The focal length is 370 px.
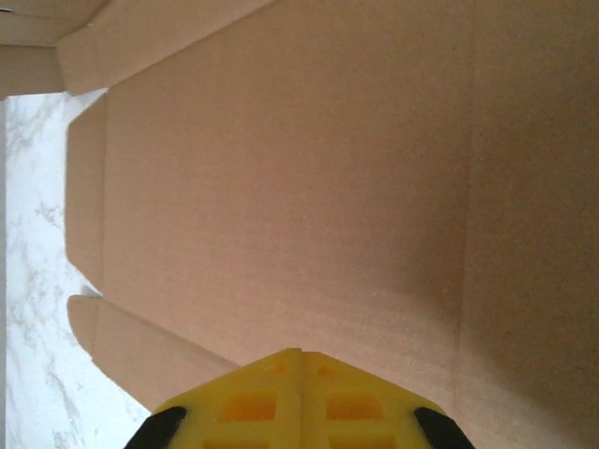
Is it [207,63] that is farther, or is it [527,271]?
[207,63]

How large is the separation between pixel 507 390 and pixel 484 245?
1.60 inches

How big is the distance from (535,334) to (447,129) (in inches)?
2.49

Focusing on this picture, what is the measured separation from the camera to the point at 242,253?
175 mm

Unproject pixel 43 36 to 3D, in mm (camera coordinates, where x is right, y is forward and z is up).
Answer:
(-203, 290, 152)

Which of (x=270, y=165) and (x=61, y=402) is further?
(x=61, y=402)

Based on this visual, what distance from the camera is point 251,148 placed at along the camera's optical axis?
0.17 meters

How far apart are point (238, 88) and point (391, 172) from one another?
0.10 m

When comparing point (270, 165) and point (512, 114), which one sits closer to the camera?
point (512, 114)

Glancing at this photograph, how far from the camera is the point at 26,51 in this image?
301mm

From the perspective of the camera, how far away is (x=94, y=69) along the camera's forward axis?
0.941 ft

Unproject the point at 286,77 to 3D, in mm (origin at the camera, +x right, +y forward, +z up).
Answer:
(-5, 158, 65)

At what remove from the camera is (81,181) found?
1.028 ft

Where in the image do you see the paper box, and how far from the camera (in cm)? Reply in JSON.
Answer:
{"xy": [309, 168], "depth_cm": 14.9}

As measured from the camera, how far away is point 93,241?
298mm

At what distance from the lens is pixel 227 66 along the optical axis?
18.4 centimetres

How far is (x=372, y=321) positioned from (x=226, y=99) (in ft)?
0.42

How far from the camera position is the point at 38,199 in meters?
0.40
